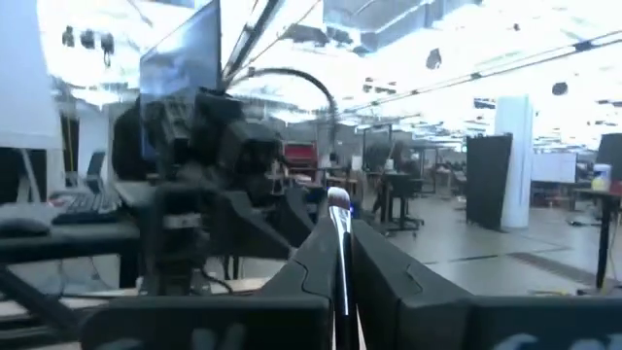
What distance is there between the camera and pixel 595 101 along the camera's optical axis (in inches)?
169.66

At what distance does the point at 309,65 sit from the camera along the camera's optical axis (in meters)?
4.725

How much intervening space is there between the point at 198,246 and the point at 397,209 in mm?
4749

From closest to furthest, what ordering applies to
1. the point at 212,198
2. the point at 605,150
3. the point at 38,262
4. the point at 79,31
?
the point at 212,198 → the point at 38,262 → the point at 605,150 → the point at 79,31

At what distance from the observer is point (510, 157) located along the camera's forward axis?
182.83 inches

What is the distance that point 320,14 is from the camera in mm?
4554

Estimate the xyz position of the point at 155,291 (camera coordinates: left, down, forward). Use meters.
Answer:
(0.249, 0.182, 0.495)

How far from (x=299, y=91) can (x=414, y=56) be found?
180.3 cm

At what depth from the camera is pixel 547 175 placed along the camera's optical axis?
4583 millimetres

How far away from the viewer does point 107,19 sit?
353.1 cm

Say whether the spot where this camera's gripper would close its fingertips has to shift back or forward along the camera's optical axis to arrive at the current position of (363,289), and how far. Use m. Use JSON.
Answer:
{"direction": "back", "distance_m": 0.028}

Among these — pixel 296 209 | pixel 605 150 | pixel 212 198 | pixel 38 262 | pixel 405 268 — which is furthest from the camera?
pixel 605 150

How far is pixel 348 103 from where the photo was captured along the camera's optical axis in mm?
4917

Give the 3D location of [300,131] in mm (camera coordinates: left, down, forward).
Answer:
(179, -686, 4910)

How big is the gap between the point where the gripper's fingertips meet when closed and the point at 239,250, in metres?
0.152

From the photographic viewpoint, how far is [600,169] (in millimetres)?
2533

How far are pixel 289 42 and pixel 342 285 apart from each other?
491.5cm

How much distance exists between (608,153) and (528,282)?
1317mm

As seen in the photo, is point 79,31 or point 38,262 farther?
point 79,31

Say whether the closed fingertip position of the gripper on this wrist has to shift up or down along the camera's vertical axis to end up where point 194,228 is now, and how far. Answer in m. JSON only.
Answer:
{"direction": "down", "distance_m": 0.026}

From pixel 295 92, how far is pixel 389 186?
199.1cm

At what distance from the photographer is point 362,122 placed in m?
4.978

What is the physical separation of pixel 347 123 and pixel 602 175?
123.75 inches

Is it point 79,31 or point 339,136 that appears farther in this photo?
point 339,136

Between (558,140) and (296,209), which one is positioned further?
(558,140)

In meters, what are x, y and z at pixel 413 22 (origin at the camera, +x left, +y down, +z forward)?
(-1.482, -2.241, 4.588)

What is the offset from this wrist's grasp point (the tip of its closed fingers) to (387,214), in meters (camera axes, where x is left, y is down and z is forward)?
(-1.104, 0.553, 4.578)
